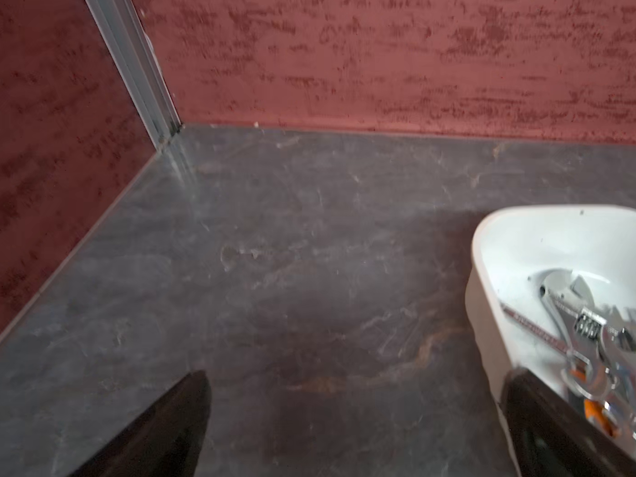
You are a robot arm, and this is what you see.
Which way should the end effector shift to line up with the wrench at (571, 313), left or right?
Hmm, right.
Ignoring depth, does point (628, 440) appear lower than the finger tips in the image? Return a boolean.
True.
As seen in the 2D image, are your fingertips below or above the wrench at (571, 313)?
In the 2D image, the fingertips are below the wrench at (571, 313).
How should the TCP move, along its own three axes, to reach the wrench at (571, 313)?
It's 0.166 meters right, 0.085 meters down and 0.116 meters forward in the gripper's frame.
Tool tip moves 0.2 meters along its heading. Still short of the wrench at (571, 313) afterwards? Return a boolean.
False
